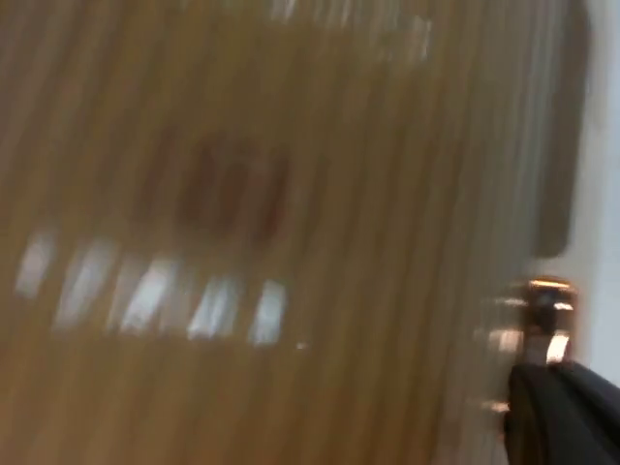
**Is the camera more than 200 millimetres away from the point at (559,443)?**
No.

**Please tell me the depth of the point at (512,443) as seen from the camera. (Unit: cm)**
11.6 centimetres.

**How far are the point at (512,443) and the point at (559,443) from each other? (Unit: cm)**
3.2 centimetres.

